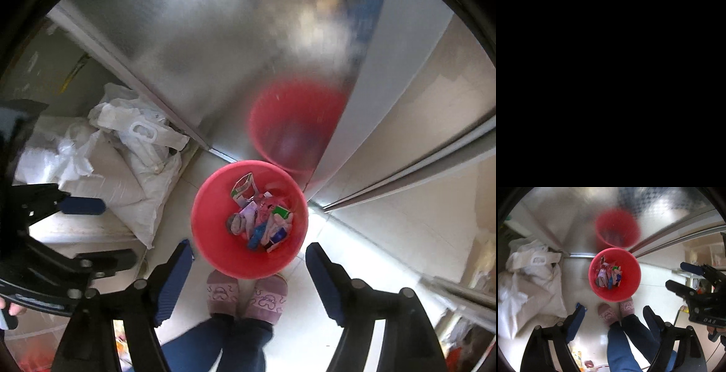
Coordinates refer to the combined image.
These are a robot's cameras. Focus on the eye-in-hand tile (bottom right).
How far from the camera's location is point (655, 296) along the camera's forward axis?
0.622 m

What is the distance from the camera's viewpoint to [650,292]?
605 millimetres

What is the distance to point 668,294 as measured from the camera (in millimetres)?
665

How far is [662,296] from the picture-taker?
644mm

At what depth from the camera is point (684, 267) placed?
4.35 inches

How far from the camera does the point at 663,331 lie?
6.6cm
